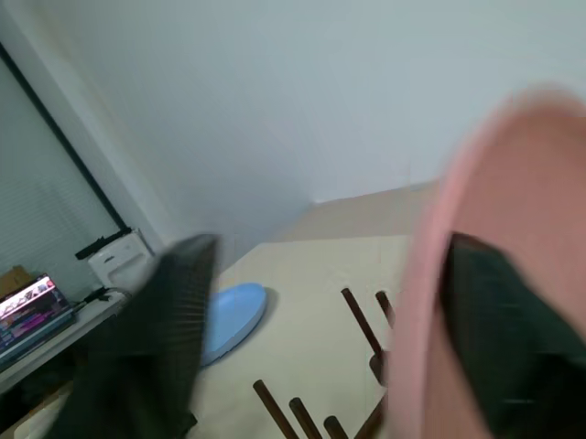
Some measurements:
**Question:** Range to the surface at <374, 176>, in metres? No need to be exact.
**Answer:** 0.82 metres

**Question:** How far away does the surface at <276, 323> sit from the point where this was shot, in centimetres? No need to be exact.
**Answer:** 51 centimetres

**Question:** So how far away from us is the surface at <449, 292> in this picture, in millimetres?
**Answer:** 82 millimetres

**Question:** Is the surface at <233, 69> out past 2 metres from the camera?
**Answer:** No

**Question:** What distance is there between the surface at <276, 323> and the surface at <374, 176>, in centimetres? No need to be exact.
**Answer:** 44 centimetres

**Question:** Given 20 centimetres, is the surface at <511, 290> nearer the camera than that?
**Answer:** Yes

